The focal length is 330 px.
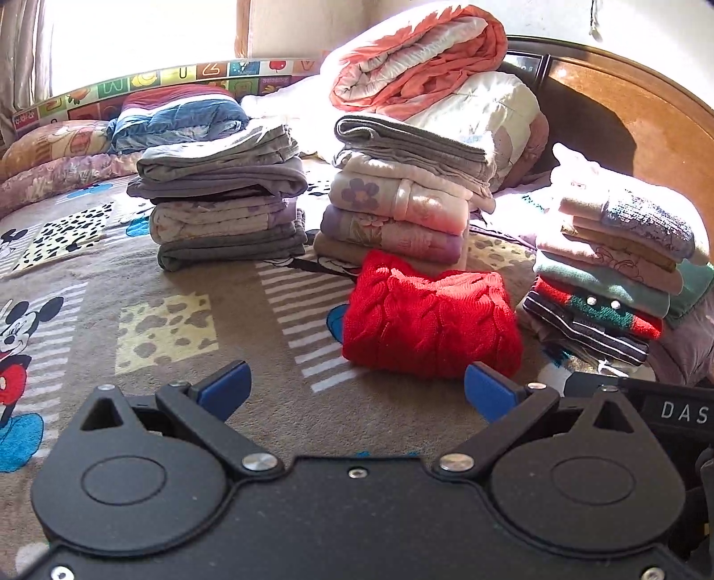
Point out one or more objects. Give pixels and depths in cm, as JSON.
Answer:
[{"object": "red sweater", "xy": [431, 319], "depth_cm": 33.3}]

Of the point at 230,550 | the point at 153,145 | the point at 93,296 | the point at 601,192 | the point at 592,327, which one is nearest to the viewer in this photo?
the point at 230,550

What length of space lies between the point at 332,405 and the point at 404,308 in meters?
0.127

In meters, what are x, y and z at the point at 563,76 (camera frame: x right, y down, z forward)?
(0.631, -0.651, 0.727)

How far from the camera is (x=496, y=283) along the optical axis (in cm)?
39.3

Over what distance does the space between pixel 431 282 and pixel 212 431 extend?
0.372m

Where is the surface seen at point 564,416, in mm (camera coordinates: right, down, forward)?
(59, 37, 77)

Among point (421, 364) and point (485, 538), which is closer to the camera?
point (485, 538)

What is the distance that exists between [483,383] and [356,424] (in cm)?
20.9

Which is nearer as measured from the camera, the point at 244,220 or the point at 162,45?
the point at 244,220

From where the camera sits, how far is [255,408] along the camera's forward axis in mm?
301

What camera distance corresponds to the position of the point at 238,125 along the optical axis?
1.121 meters

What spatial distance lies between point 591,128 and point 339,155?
0.771 metres

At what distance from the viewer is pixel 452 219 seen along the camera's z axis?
43.8cm

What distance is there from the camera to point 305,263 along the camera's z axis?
0.518 metres

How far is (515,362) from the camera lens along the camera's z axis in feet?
1.007

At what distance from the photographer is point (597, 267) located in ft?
1.051

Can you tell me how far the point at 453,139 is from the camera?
0.432 meters
